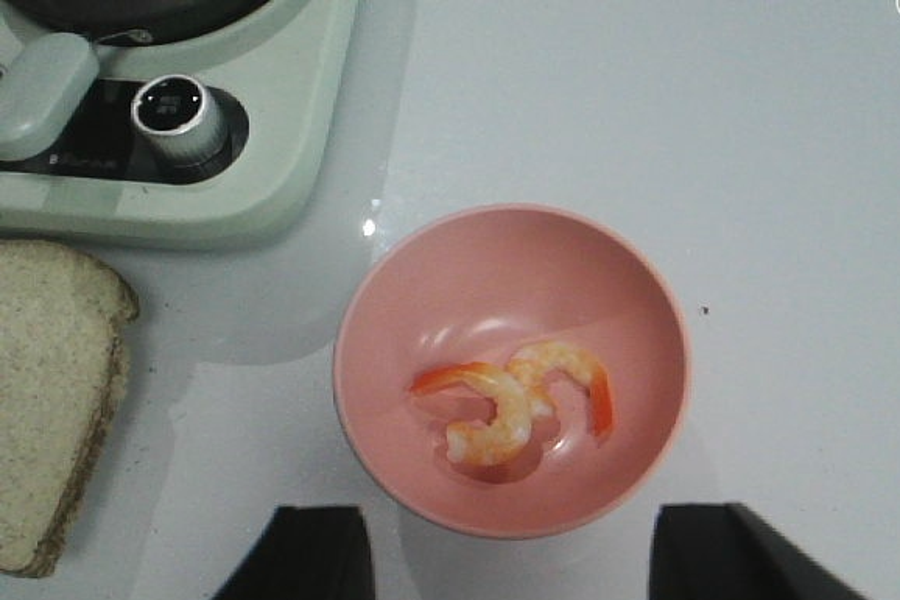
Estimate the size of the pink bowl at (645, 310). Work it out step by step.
True size ≈ 13.5 cm
Edges: (389, 494), (631, 251)
Size in pixels = √((631 - 389)² + (494 - 251)²) = 343 px
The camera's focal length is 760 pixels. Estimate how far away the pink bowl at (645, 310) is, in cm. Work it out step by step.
Depth = focal length · true size / size in pixels = 760 · 13.5 / 343 = 29.9 cm
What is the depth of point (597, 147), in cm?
39.6
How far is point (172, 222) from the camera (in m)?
0.32
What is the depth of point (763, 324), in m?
0.36
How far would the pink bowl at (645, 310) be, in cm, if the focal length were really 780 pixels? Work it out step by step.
Depth = focal length · true size / size in pixels = 780 · 13.5 / 343 = 30.7 cm
